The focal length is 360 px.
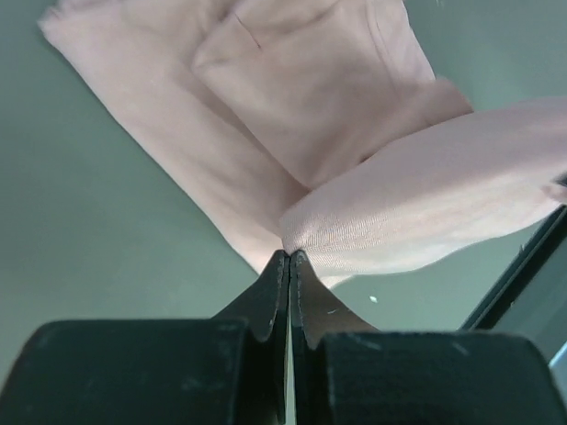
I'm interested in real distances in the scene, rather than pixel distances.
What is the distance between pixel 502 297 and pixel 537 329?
73 mm

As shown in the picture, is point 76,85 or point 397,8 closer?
point 76,85

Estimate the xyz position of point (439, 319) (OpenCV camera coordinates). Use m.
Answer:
(0.159, 0.109, 0.361)

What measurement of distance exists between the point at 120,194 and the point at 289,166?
0.117 metres

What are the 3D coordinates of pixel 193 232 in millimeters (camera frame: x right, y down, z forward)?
(-65, 15, 259)

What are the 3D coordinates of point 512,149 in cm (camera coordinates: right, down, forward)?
(8.9, -2.5, 13.8)

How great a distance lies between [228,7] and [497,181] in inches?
7.28

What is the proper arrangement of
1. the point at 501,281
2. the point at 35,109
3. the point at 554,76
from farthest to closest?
the point at 501,281, the point at 554,76, the point at 35,109

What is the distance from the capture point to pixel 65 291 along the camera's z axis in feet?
0.807

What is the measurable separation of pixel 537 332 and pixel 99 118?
1.600 ft

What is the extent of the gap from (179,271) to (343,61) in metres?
0.191

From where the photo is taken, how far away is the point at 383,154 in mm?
159

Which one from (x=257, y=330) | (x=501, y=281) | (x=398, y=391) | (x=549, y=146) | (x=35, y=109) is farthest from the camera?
(x=501, y=281)

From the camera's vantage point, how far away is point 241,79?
23.5cm

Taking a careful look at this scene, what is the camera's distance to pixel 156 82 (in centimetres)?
22.3

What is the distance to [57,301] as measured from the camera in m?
0.247

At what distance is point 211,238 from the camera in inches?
10.42

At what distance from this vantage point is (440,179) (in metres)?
0.138

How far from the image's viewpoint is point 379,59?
0.834ft

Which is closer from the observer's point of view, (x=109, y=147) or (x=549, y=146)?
(x=549, y=146)

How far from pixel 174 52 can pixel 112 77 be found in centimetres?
4.0

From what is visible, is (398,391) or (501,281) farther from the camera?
(501,281)

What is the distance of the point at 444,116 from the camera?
0.235 metres
